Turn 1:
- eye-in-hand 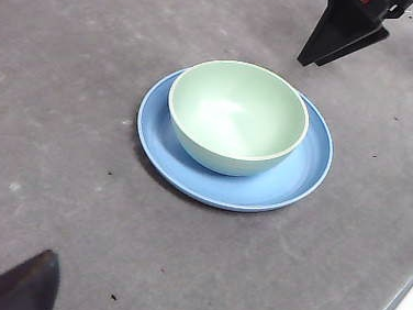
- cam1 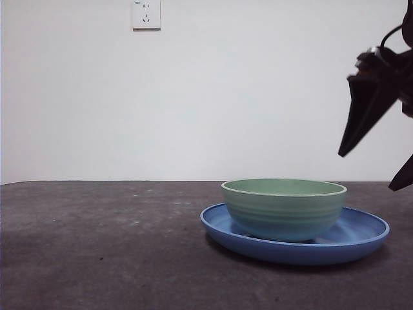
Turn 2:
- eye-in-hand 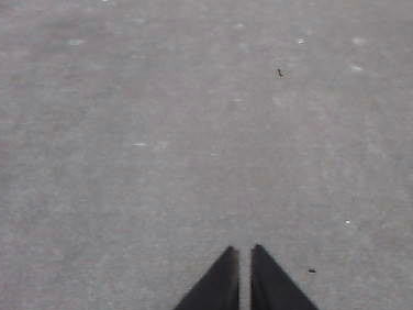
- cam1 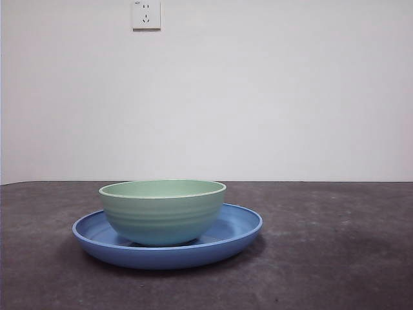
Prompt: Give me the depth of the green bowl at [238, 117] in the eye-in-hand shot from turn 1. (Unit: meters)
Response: It's about 0.545m away.

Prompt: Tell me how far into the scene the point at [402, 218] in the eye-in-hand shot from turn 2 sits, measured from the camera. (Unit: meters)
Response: It's 0.302m away.

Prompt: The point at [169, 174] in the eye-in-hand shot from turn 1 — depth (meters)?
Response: 0.473m.

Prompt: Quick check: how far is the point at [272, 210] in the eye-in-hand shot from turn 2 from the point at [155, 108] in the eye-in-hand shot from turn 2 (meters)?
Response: Estimated: 0.155m.

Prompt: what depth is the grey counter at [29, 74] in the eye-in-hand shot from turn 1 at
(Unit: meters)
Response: The camera is 0.545m from the grey counter at [29, 74] in the eye-in-hand shot from turn 1.

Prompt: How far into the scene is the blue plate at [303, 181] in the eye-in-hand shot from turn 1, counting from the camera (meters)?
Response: Roughly 0.488m from the viewpoint.

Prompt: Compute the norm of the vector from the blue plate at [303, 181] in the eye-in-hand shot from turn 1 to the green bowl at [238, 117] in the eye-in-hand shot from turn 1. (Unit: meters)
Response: 0.108m

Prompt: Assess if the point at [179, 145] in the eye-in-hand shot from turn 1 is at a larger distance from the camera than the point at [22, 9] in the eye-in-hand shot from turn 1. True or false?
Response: false

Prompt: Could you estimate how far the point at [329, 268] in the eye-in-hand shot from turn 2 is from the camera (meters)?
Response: 0.271m or so.

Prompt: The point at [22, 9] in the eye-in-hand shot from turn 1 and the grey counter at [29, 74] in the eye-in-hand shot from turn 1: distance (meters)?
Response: Looks like 0.119m.

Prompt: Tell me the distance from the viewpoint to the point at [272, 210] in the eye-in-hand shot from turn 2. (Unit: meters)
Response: Approximately 0.310m.

